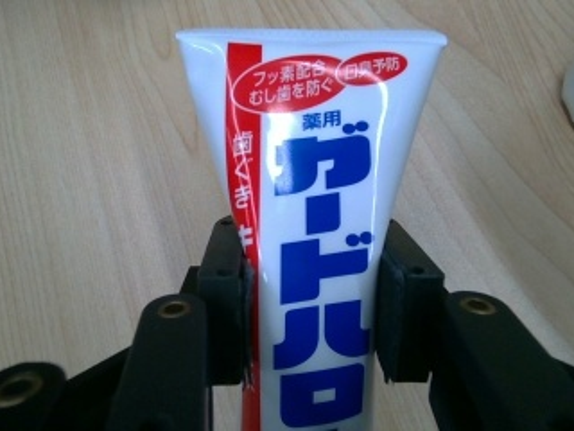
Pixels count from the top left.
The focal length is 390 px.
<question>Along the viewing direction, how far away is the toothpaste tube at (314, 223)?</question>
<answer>7.9 cm</answer>
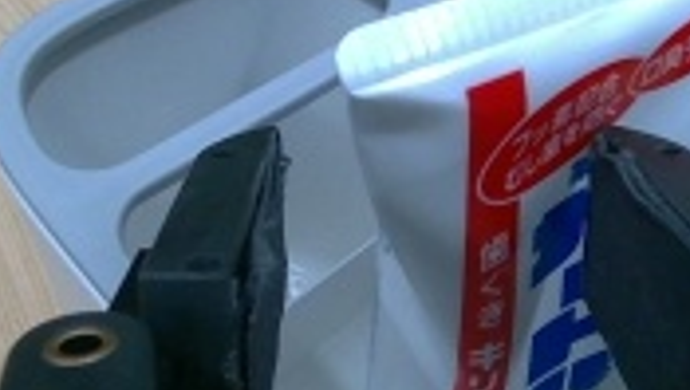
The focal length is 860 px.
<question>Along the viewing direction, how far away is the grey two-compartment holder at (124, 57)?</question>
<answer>15.1 cm</answer>
